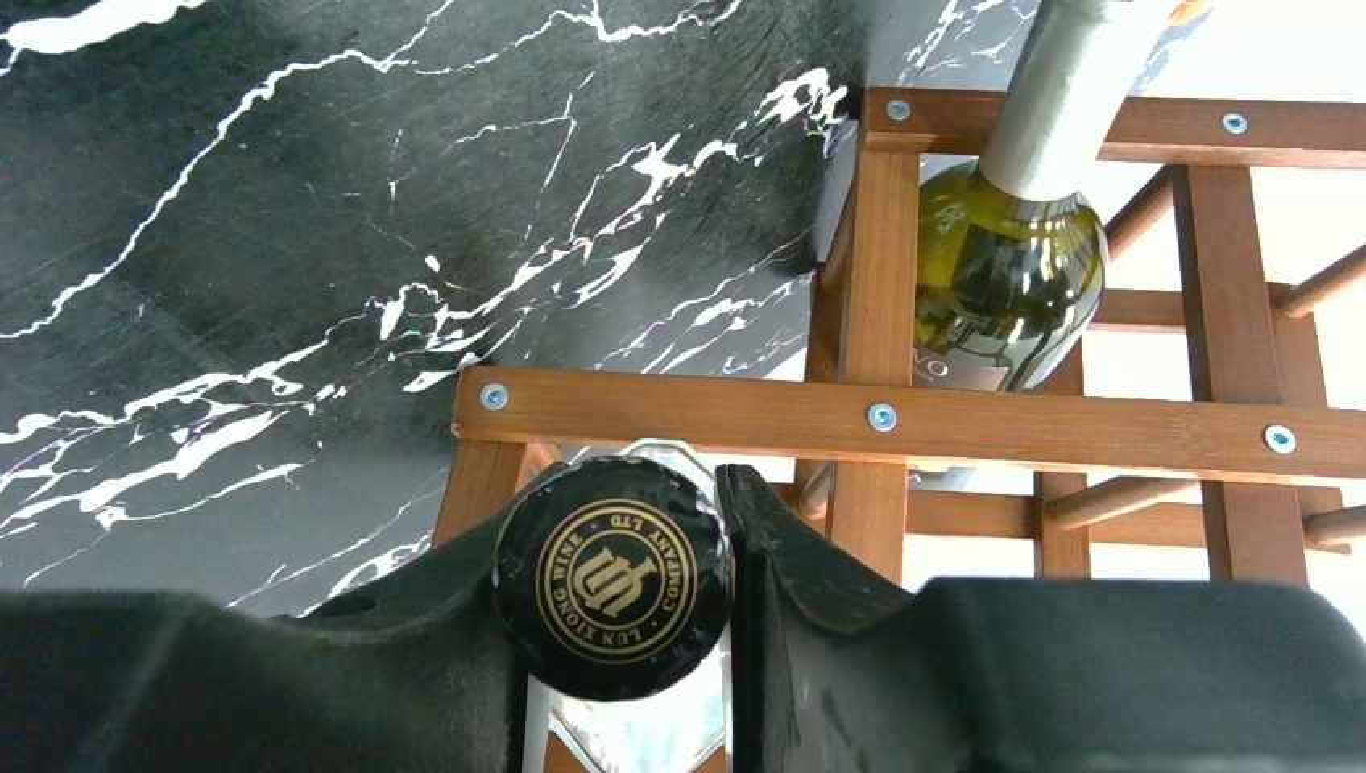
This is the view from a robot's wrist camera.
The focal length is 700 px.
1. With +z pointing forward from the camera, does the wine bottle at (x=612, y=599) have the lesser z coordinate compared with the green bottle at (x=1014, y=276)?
yes
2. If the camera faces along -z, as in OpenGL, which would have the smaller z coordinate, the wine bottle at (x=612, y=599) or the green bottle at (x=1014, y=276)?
the green bottle
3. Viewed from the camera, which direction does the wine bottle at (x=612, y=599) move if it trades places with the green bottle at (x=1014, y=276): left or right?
right
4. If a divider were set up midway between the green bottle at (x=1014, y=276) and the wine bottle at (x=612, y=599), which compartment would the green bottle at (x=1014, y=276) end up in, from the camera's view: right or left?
right
